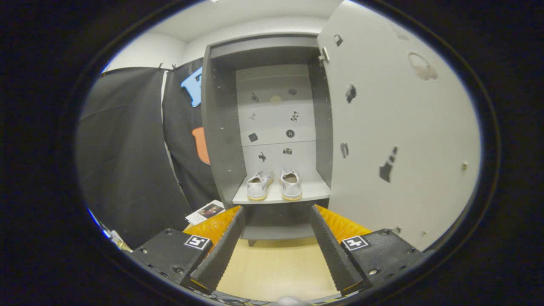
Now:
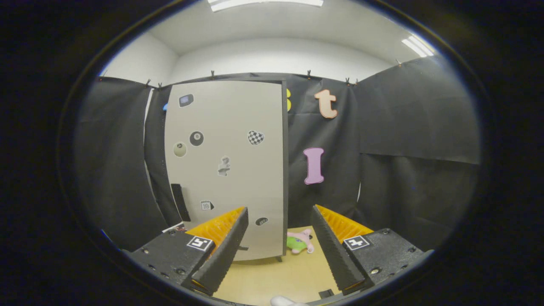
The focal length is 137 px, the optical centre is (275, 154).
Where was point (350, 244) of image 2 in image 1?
on the gripper
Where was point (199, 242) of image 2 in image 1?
on the gripper
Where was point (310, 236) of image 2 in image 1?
hidden
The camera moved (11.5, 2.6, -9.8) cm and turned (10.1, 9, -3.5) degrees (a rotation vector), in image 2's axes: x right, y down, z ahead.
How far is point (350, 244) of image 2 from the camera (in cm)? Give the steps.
Match in image 1: it moves with the camera, so can't triangulate
Depth by eye ~ 6.5 cm
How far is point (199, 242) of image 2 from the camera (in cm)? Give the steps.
Match in image 1: it moves with the camera, so can't triangulate
Depth by eye ~ 6.4 cm
